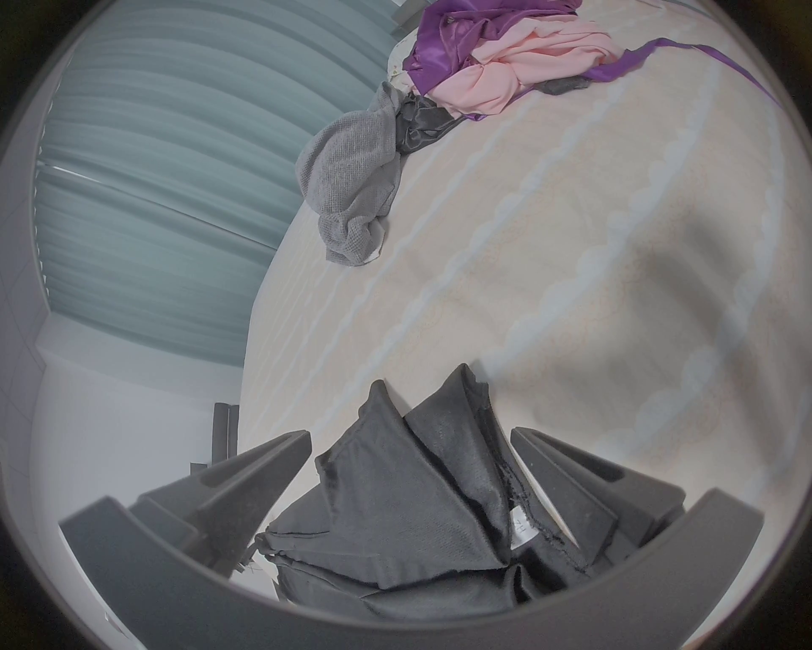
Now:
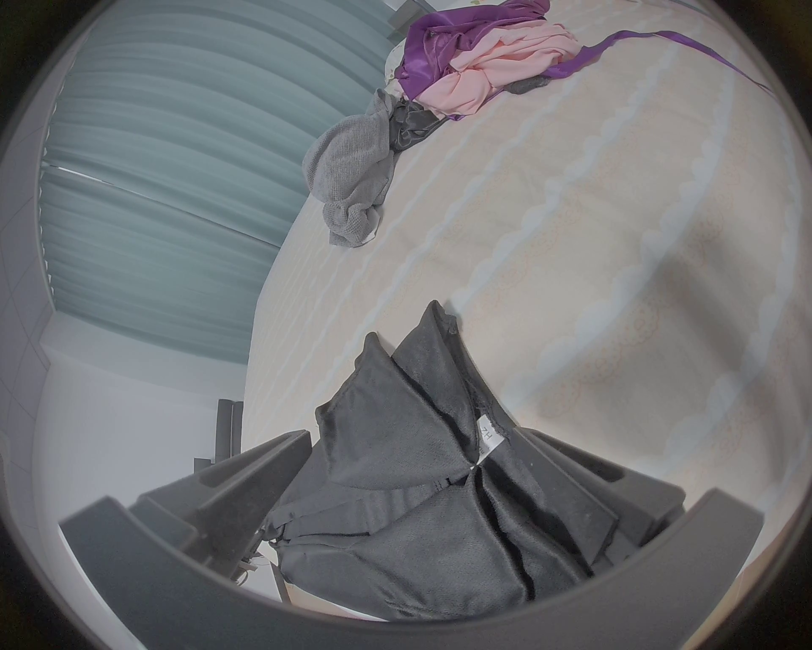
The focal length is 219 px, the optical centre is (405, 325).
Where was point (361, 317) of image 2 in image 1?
[364, 355]
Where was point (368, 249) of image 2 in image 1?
[372, 270]
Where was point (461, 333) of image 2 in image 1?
[493, 405]
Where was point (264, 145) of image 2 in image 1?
[260, 144]
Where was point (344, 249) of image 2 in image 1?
[343, 267]
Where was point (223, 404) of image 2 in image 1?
[219, 407]
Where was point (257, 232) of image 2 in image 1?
[253, 234]
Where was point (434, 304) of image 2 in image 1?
[463, 369]
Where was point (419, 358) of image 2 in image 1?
[441, 431]
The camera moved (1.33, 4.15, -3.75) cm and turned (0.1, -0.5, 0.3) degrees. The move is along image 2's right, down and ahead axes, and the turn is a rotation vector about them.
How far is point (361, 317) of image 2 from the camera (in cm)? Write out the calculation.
Same point in image 1: (364, 355)
Lens distortion: small
Without the rotation = (364, 355) rotated by (-0.1, 0.5, -0.3) degrees = (366, 356)
Parallax in y = 356 − 317 = 39 px
Pixels from centre = 356 − 325 = 31 px
Depth = (focal length × move down − pixels from centre × move ahead) / parallax = (219 × 4.15 − 31 × (-3.75)) / 39 = (908.85 − (-116.25)) / 39 = 1025.1 / 39 = 26.3 cm
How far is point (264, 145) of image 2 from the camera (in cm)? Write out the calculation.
Same point in image 1: (260, 144)
Lens distortion: too large to triangulate
Estimated depth ≈ 89.9 cm
